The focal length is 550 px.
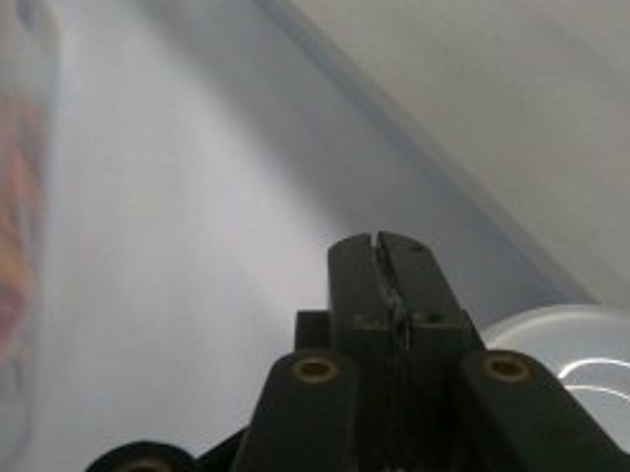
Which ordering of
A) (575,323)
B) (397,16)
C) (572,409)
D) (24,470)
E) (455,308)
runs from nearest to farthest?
(572,409) < (455,308) < (575,323) < (24,470) < (397,16)

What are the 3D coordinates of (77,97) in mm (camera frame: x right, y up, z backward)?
(-90, 53, -213)

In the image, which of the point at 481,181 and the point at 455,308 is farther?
the point at 481,181

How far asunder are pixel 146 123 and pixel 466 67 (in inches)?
4.57

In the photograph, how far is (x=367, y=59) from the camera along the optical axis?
0.633ft

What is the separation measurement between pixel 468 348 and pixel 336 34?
5.94 inches

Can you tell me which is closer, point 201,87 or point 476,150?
point 476,150

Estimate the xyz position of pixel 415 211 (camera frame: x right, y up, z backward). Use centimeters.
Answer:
(3.3, 0.8, -18.3)

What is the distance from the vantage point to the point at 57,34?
226mm

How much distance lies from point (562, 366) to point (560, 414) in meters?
0.077

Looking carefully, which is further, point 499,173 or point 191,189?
point 191,189

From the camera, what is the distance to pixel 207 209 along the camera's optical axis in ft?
0.617

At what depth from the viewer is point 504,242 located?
0.578ft

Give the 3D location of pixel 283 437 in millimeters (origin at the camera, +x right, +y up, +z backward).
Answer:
(-3, -22, -59)

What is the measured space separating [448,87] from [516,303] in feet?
0.246

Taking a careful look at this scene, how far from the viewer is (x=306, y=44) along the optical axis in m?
0.216

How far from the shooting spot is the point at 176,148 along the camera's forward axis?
0.199 m

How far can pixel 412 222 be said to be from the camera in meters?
0.182

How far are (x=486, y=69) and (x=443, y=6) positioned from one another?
0.108 ft

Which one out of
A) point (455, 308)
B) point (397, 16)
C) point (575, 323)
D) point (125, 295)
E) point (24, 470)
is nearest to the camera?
point (455, 308)

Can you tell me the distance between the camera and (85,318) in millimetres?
173

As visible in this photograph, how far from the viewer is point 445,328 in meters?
0.077

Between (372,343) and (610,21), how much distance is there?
17.7 cm
